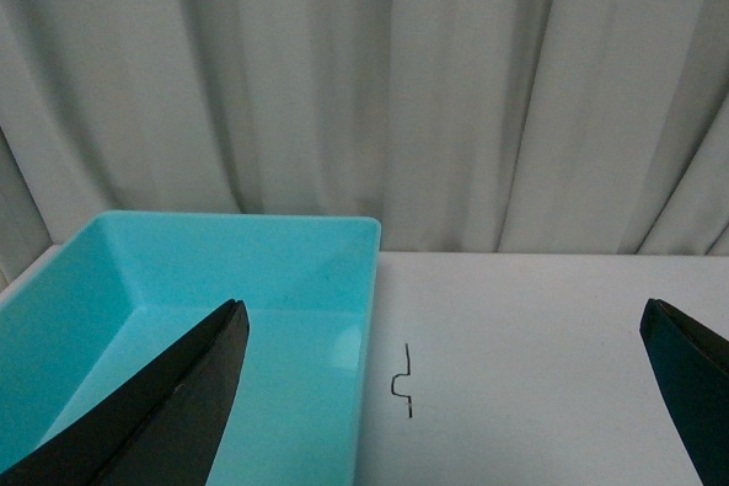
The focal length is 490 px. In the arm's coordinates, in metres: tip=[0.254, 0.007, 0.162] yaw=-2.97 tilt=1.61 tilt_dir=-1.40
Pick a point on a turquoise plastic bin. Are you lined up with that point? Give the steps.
Turquoise plastic bin: at (140, 276)
Spot straight below the gripper: below the picture
Error right in the picture ≈ -0.233 m
Error up in the picture ≈ 0.279 m
Picture right, in the arm's axes = (cos(yaw), sin(yaw)) = (cos(-2.97), sin(-2.97)) = (-0.985, -0.171)
Picture up, in the arm's axes = (-sin(yaw), cos(yaw)) = (0.171, -0.985)
Move = error right × picture right + error up × picture up = -0.233 × (-0.985, -0.171) + 0.279 × (0.171, -0.985) = (0.277, -0.235) m
New position = tip + move = (0.254, 0.007) + (0.277, -0.235) = (0.531, -0.228) m
Length of the move = √(0.277² + (-0.235)²) = 0.363 m
Lined up (within 0.02 m)? 0.363 ≥ 0.02, so no
